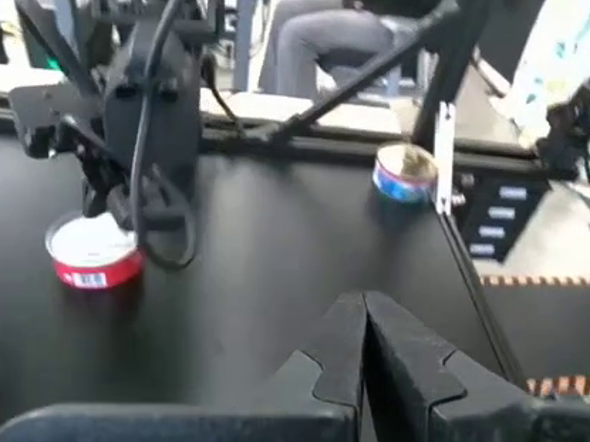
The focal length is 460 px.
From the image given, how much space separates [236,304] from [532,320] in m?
1.559

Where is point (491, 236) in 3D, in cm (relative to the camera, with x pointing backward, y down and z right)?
(-80.2, 2.8, 35.1)

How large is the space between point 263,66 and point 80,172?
1.714 m

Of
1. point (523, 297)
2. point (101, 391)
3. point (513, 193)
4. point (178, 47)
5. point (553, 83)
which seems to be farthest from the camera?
point (553, 83)

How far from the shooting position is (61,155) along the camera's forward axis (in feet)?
2.011

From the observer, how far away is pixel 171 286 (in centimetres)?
47.7

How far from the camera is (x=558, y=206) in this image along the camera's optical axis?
7.694 feet

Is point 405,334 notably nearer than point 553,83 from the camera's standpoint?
Yes

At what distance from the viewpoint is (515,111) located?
10.344 feet

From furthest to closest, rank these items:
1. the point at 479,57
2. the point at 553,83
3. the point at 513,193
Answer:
the point at 479,57 > the point at 553,83 > the point at 513,193

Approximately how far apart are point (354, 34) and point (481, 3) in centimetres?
150.4

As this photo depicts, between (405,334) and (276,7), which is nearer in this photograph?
(405,334)

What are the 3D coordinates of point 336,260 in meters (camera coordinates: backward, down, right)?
(-0.535, 0.047, 0.049)

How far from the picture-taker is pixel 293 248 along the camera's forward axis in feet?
1.779

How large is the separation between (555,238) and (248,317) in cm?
211.0

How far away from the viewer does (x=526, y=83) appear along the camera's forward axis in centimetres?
305.5

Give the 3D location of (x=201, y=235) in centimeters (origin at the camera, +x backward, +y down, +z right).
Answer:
(-53.9, 1.7, -10.7)

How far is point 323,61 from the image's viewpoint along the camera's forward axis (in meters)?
2.085

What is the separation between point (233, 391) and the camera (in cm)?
39.7

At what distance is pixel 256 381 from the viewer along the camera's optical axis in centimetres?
40.7

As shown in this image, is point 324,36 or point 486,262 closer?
point 486,262

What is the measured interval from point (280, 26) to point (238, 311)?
1.835m

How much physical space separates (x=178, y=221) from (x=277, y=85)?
6.216 feet
